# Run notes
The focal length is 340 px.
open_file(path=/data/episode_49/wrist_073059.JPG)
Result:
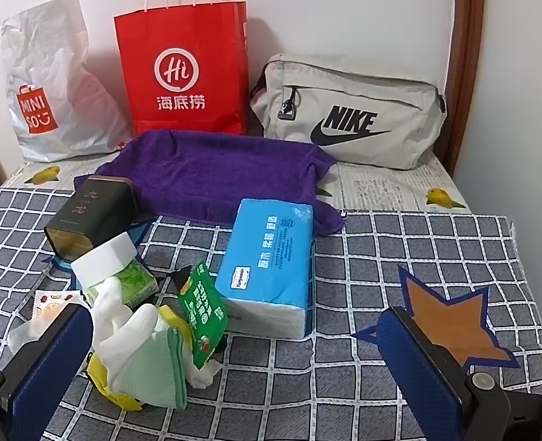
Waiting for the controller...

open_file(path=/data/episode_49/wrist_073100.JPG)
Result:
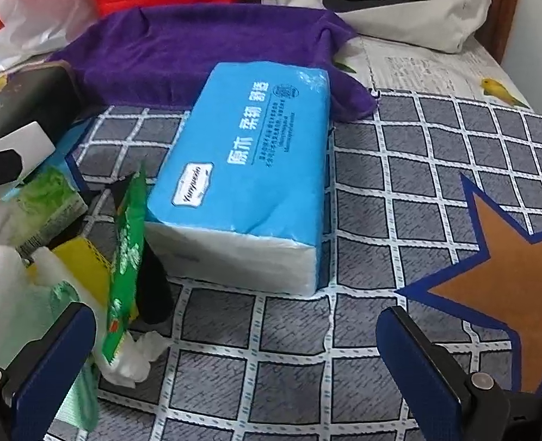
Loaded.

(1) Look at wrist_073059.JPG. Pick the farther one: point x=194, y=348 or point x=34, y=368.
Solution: point x=194, y=348
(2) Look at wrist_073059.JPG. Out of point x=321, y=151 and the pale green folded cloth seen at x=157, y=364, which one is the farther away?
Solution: point x=321, y=151
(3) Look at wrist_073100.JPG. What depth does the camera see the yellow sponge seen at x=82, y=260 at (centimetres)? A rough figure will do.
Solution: 17 cm
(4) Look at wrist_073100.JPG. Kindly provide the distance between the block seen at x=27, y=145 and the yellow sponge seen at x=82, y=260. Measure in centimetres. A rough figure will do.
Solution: 10 cm
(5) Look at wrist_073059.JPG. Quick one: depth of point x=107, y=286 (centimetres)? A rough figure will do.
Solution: 28 cm
